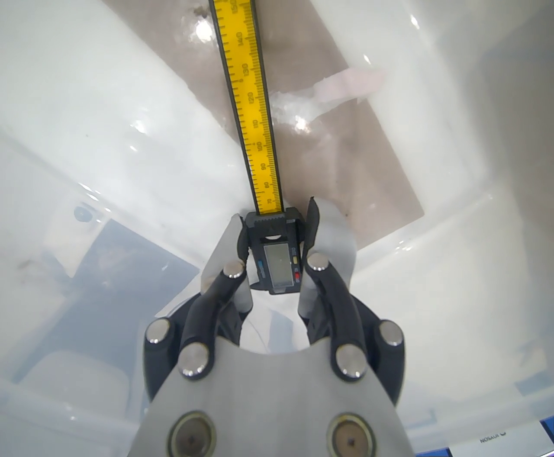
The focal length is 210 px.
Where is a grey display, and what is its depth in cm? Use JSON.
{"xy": [278, 264], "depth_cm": 12.7}
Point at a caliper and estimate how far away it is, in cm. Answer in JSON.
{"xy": [249, 108], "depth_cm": 8.5}
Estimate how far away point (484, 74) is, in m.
0.08
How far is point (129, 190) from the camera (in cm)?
11.4
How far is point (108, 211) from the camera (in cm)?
12.1
